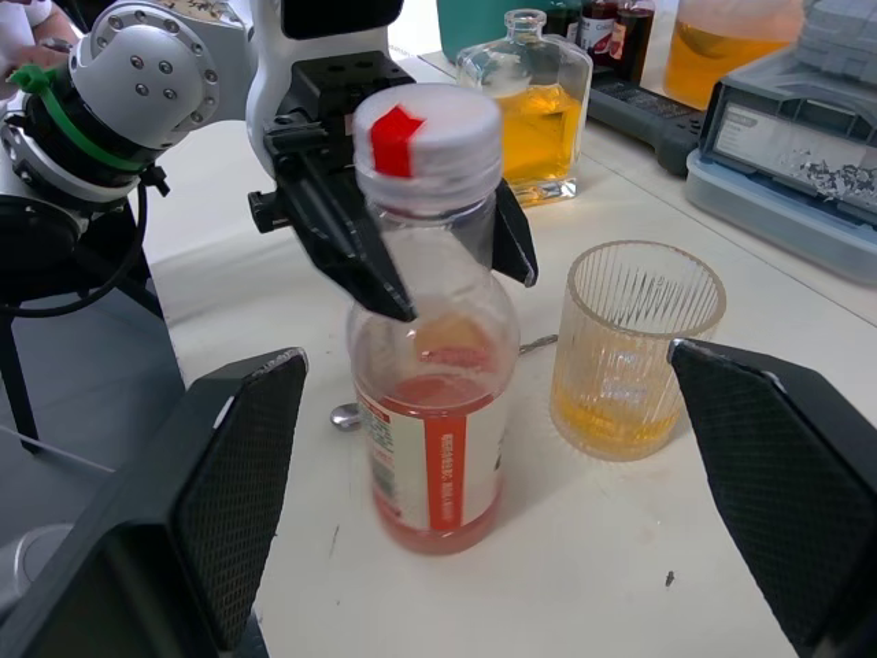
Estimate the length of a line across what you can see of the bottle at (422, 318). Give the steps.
Physical span ≈ 5.6 cm
Opposite edges: (348, 318), (515, 318)
Span in the image = 515 − 348 = 167 px
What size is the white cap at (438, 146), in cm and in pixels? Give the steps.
Physical span ≈ 3.7 cm
Opposite edges: (355, 149), (500, 145)
Span in the image = √((500 − 355)² + (149 − 145)²) = 145 px
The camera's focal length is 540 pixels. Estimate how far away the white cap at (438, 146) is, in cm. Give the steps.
Depth = focal length × physical span / span in the image = 540 × 3.7 / 145 = 13.8 cm
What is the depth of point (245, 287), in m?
0.386
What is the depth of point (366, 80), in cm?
19.0
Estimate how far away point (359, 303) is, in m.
0.169
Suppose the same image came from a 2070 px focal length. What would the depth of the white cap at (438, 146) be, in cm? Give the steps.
Depth = focal length × physical span / span in the image = 2070 × 3.7 / 145 = 52.8 cm
